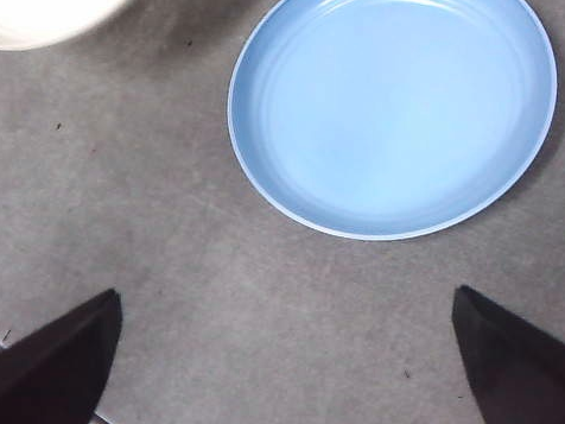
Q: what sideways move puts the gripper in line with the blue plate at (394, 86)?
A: Right by 7.0 cm.
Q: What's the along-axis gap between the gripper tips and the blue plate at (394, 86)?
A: 24.6 cm.
